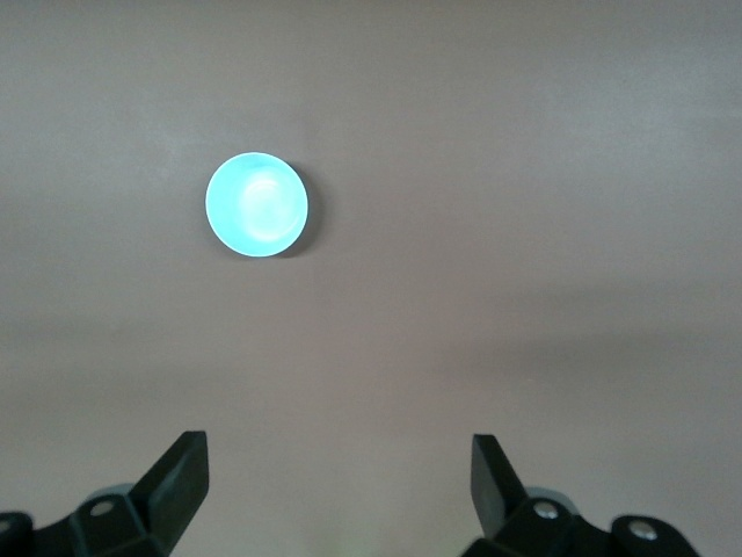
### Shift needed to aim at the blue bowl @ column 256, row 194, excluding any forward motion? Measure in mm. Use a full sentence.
To point right at the blue bowl, I need to shift 130mm left and 120mm up.

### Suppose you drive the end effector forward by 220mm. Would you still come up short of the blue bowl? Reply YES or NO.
YES

